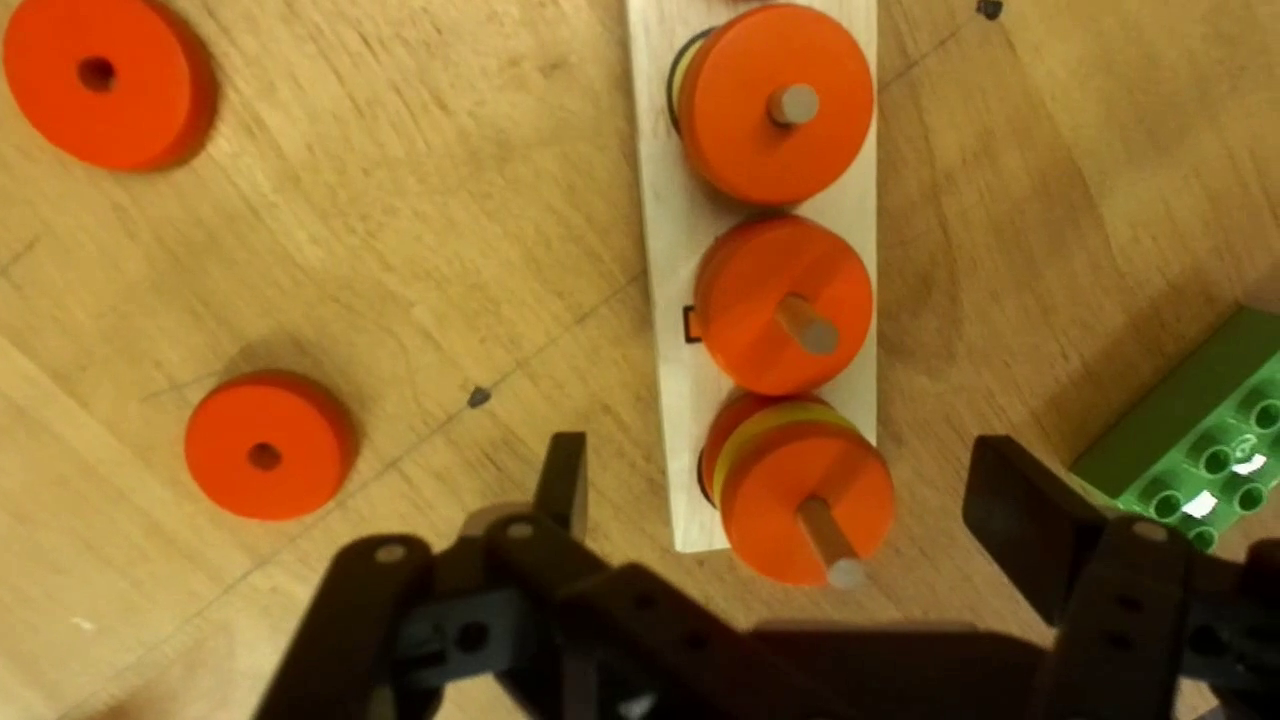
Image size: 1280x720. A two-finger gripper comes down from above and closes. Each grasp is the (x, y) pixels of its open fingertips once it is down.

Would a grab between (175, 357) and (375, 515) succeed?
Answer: Yes

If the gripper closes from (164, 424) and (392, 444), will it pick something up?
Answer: Yes

